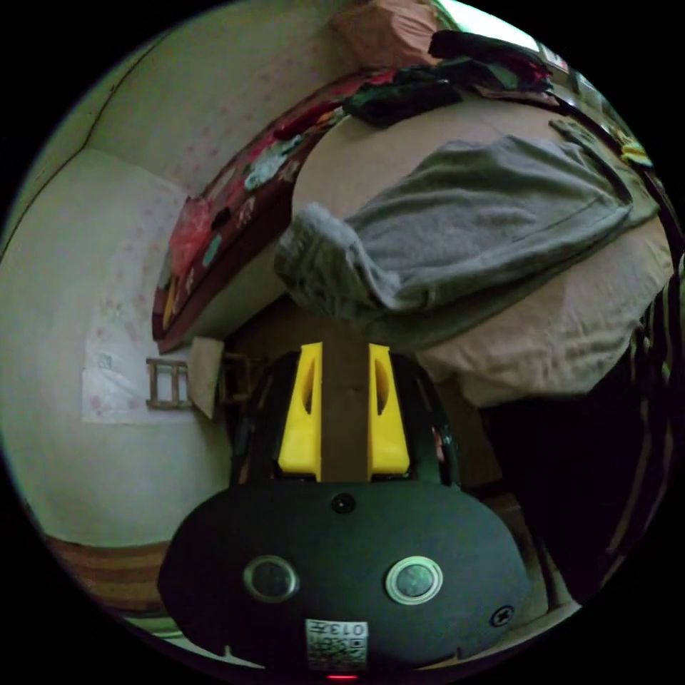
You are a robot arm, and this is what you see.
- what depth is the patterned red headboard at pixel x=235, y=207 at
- 107 centimeters
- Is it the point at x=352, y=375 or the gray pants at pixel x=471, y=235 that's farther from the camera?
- The point at x=352, y=375
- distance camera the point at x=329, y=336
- 157 centimeters
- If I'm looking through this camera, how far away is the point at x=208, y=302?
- 139 centimeters
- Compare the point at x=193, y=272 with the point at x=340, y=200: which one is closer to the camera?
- The point at x=340, y=200
